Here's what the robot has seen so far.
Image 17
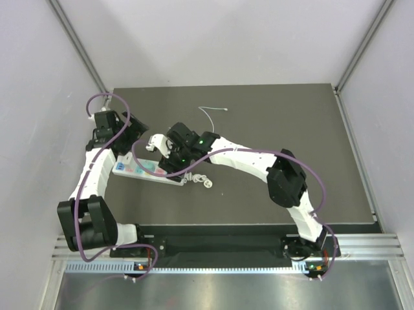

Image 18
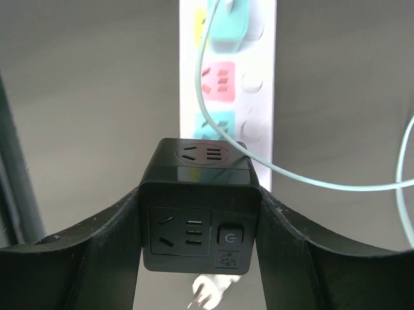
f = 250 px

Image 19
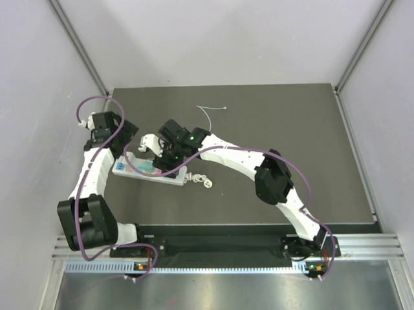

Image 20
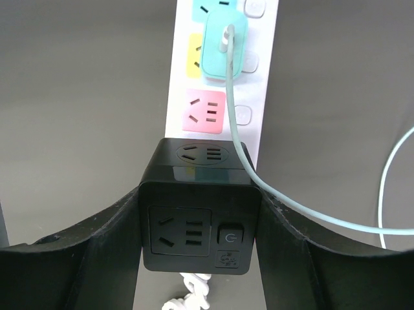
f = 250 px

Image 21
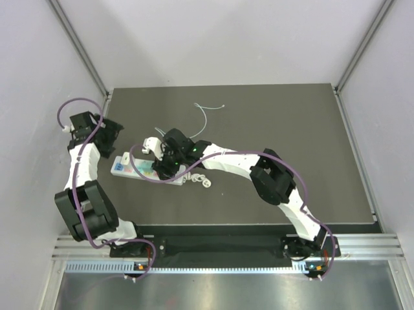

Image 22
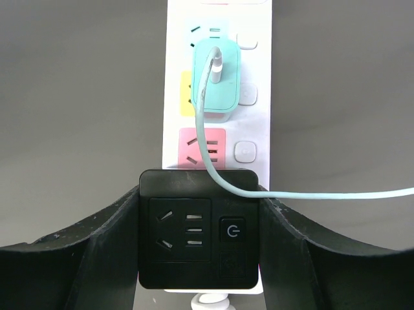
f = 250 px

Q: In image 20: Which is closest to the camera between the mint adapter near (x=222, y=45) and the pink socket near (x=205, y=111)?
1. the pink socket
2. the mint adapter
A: 2. the mint adapter
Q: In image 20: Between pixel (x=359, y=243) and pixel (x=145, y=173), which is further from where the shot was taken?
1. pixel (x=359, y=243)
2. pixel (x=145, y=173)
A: 2. pixel (x=145, y=173)
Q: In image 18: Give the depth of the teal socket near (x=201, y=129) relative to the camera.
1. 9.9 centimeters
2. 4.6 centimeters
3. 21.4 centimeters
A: 3. 21.4 centimeters
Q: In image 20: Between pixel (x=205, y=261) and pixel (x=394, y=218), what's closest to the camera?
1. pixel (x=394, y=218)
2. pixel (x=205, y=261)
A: 2. pixel (x=205, y=261)
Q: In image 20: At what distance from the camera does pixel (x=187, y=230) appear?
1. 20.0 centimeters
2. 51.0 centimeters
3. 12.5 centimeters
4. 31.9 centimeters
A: 3. 12.5 centimeters
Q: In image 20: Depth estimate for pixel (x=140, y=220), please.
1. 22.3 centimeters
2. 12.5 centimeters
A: 2. 12.5 centimeters
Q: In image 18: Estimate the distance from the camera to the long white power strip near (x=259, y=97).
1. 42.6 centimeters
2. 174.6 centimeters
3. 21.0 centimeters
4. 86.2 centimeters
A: 3. 21.0 centimeters
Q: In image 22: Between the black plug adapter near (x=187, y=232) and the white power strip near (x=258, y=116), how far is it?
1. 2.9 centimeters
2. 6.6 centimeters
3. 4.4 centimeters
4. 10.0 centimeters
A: 4. 10.0 centimeters
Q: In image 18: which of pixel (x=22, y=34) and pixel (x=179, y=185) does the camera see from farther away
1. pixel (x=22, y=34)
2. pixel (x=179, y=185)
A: 1. pixel (x=22, y=34)
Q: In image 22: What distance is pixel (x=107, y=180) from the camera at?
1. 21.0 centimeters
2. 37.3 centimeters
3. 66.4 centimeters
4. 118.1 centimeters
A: 1. 21.0 centimeters
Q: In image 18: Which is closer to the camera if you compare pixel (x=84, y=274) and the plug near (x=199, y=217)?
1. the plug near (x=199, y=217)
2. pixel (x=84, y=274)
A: 2. pixel (x=84, y=274)
